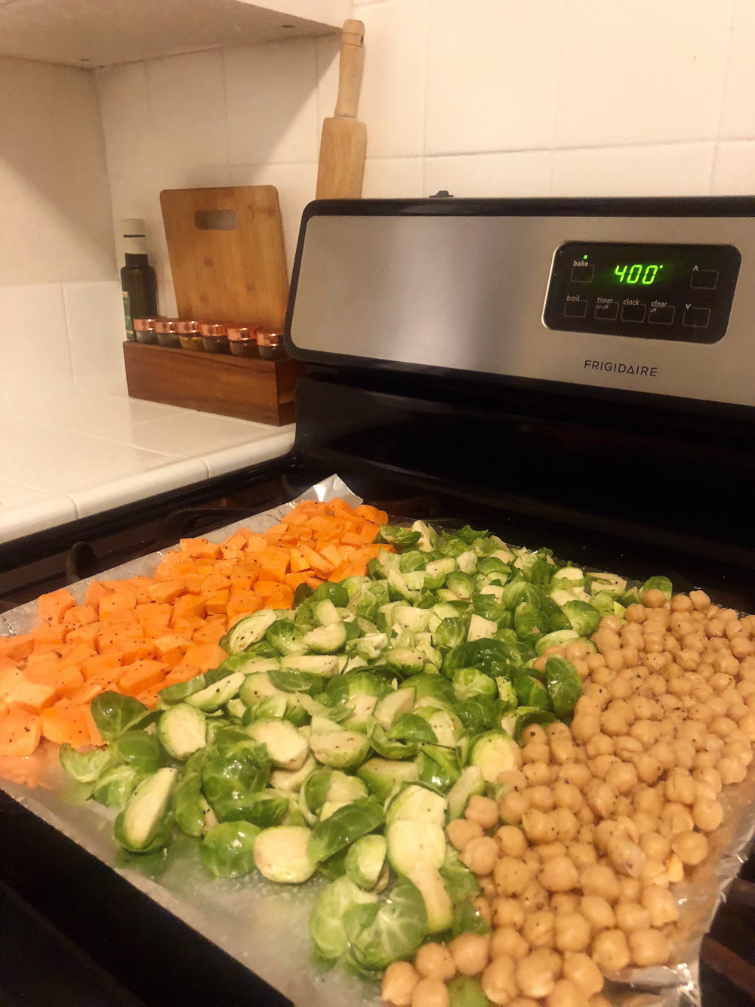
1. What is the distance between the camera and the wooden spice rack at (214, 383)? No need to be exact.
The wooden spice rack at (214, 383) sits about 1.5 m away.
2. Is the point at (605, 420) in front of the olive oil bottle at (137, 277), as seen from the camera? Return a boolean.
true
3. In terms of distance from the camera, does the wooden rolling pin at (346, 125) exceed the point at (100, 248)? Return a boolean.
false
4. The wooden cutting board at (226, 254) is how far from the camera? No need to be exact.
About 1.6 m.
5. From this vantage point, how far off is the point at (371, 421)? No need to be exact.
Its depth is about 1.3 m.
6. Give the depth of the point at (87, 118) relative to the camera. No need to be exact.
About 1.7 m.
